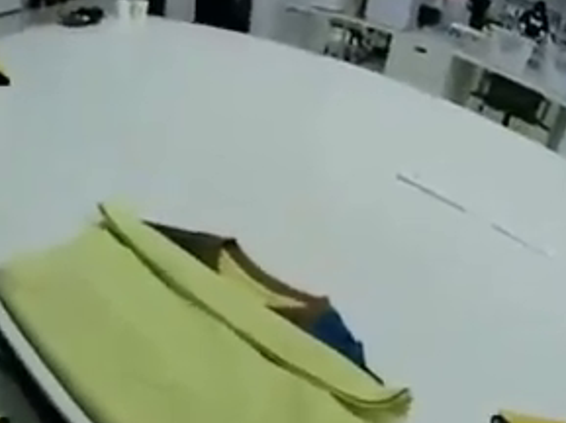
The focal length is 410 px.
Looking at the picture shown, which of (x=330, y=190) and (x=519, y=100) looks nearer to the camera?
(x=330, y=190)

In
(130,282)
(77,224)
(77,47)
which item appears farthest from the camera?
(77,47)

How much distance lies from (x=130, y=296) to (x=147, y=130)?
0.38 m

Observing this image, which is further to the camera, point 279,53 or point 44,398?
point 279,53

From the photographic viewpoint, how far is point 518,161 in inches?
32.94

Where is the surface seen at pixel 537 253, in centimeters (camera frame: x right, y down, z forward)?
(38.3, 5.5, 53.6)

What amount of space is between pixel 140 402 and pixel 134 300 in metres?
0.11

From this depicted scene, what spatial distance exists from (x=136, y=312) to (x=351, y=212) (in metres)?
0.31

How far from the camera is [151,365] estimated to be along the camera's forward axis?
30.6 cm

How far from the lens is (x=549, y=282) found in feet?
1.58

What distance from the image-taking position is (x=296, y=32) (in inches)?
123.21

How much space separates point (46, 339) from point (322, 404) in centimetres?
23.9

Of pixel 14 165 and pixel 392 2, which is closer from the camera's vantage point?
pixel 14 165

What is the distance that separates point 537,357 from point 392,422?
0.20 metres

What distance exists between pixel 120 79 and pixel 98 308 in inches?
27.23

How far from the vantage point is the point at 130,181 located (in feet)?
1.73

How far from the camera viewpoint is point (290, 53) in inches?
48.87

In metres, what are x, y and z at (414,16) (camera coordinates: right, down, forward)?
(0.882, -1.298, 2.448)

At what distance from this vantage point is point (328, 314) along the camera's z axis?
38.0 centimetres

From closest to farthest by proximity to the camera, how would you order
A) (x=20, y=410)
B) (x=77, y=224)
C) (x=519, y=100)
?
(x=20, y=410) → (x=77, y=224) → (x=519, y=100)

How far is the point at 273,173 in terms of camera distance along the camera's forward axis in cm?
59.3

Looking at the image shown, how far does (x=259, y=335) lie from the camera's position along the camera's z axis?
0.34 m

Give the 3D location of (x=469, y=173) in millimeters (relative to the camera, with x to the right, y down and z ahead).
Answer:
(348, -75, 720)
